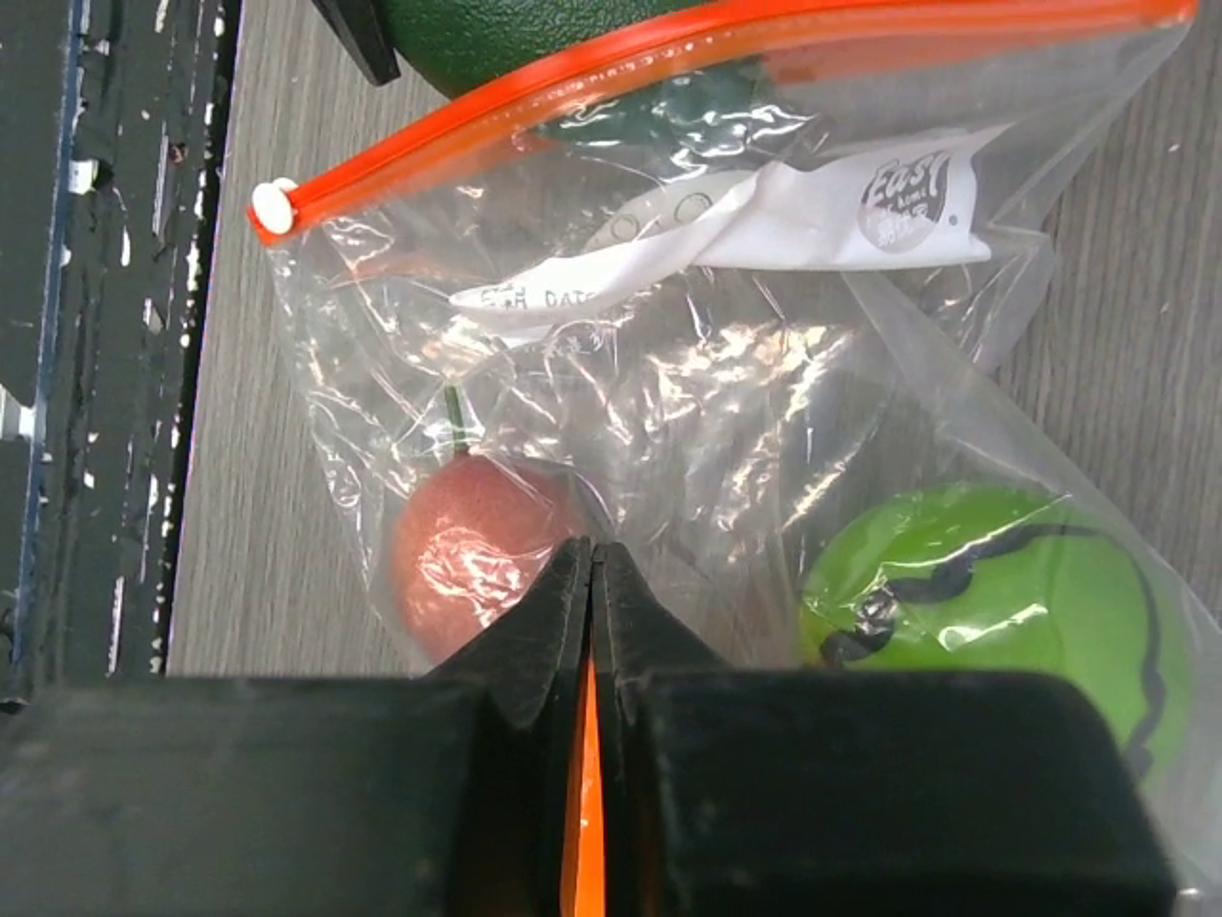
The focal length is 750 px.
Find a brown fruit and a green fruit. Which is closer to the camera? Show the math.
Brown fruit: pixel (482, 526), depth ≈ 19.9 cm
Green fruit: pixel (965, 574), depth ≈ 15.6 cm
Depths: 15.6 < 19.9
Closer to the camera: green fruit
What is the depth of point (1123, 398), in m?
0.212
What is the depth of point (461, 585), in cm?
19.4
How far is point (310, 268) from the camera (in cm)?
26.0
